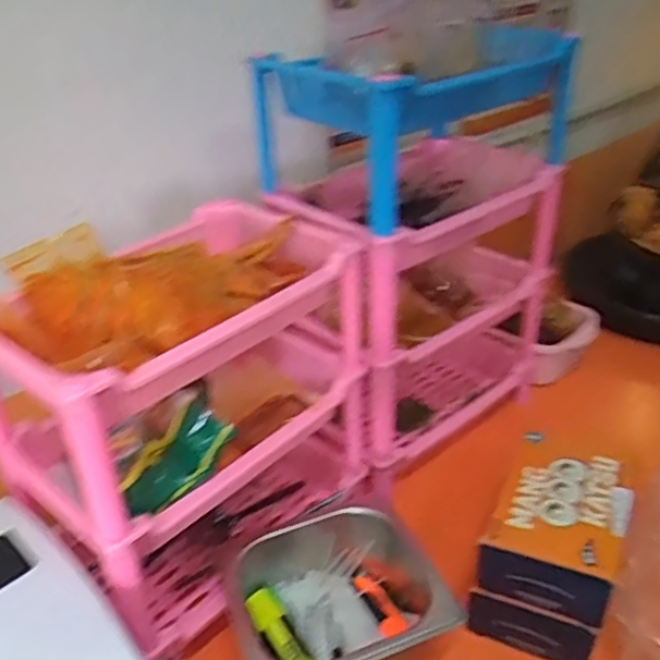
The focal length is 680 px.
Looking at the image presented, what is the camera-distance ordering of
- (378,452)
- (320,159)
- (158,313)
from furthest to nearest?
(320,159) > (378,452) > (158,313)

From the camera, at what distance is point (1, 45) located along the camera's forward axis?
0.68m

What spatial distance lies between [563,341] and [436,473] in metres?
0.30

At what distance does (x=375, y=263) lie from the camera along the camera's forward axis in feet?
2.08

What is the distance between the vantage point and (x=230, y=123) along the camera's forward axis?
2.770ft

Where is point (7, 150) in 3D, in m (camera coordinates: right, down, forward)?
(-0.332, -0.184, 0.702)

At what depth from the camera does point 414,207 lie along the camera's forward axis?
0.76 metres

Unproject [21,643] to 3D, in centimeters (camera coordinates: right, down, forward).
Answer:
(-21.3, 21.6, 47.1)

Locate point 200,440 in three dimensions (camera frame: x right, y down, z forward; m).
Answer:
(-0.106, 0.091, 0.561)

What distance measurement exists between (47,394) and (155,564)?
32.7cm

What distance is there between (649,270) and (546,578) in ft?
2.17

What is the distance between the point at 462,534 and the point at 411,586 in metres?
0.27

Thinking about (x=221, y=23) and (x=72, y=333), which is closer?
(x=72, y=333)

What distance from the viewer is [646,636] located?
0.57m

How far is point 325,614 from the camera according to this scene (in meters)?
0.62

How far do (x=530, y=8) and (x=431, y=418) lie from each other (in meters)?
0.74

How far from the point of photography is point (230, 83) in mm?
819

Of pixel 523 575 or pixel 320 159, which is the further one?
pixel 320 159

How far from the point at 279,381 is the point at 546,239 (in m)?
0.37

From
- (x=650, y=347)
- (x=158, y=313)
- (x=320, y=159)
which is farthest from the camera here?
(x=650, y=347)

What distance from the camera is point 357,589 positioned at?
0.67 meters

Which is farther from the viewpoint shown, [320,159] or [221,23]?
[320,159]

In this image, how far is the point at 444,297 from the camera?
88.3 centimetres
